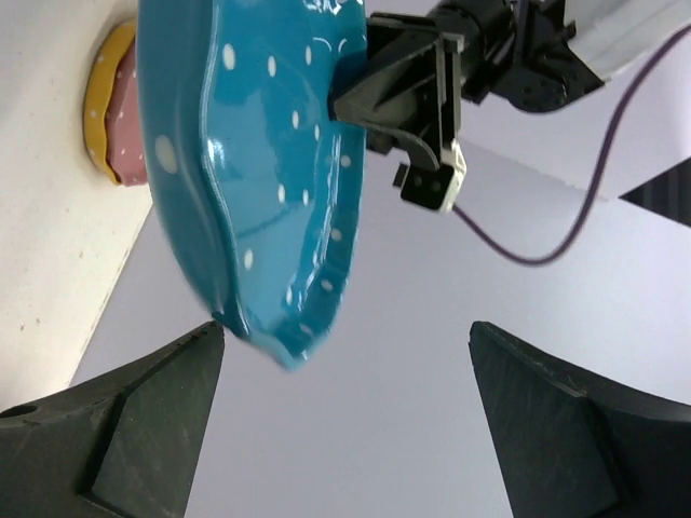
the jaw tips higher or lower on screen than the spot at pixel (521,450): higher
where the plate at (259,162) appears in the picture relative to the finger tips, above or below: above
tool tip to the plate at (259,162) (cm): 7.2
